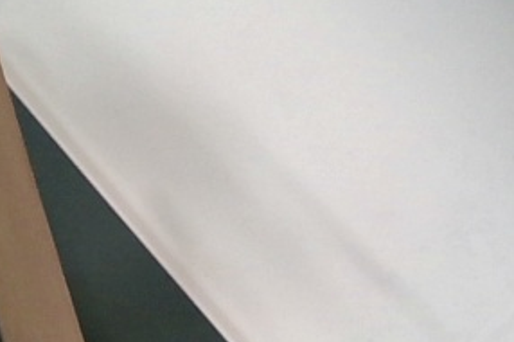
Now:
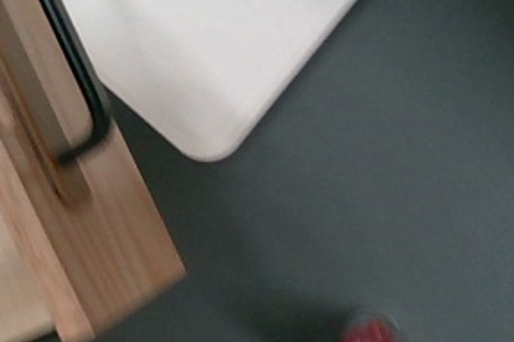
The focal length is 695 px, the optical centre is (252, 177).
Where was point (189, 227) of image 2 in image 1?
out of view
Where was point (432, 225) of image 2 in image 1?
out of view
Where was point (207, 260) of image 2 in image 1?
out of view
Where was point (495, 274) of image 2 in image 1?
out of view
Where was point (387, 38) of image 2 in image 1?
out of view
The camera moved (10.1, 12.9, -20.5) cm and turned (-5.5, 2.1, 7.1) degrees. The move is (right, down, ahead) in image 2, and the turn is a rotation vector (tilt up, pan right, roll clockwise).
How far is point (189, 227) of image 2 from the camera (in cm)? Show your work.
Match in image 1: out of view, so can't triangulate
Estimated depth ~ 59.5 cm
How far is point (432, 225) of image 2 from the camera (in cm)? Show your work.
Match in image 1: out of view, so can't triangulate
Estimated depth ~ 55.7 cm
